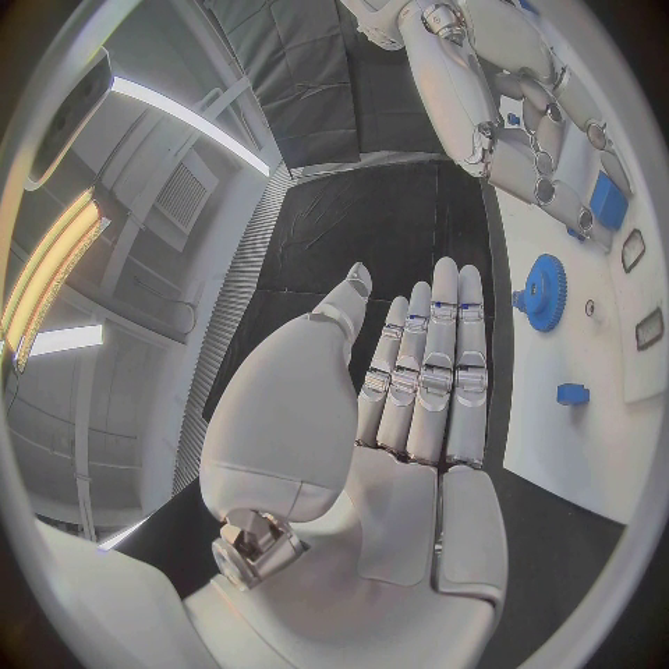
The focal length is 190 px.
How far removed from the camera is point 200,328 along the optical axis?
4.521 feet

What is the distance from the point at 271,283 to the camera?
1165 mm

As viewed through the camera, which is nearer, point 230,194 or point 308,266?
point 308,266

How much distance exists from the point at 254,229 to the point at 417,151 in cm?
139.4

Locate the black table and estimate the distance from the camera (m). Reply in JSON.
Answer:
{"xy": [349, 230], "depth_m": 0.984}

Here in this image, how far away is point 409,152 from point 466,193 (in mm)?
553

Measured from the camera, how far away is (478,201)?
26.10 inches

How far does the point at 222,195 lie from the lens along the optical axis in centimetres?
182.3

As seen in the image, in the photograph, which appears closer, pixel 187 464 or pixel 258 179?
pixel 187 464

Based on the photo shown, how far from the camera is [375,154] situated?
3.615ft

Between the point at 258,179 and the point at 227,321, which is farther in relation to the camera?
the point at 258,179

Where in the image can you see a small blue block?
[572, 395]

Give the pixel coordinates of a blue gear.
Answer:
[545, 291]

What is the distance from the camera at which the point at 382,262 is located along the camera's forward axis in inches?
33.03

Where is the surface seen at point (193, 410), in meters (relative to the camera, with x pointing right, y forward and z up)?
(-1.113, 1.167, -0.455)

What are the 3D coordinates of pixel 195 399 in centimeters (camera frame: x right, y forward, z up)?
(-108.9, 118.6, -38.6)

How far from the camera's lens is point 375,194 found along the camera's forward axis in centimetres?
97.3

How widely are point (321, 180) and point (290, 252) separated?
0.53 m

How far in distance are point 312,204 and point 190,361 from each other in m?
1.41

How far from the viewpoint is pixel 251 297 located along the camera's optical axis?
3.947 ft
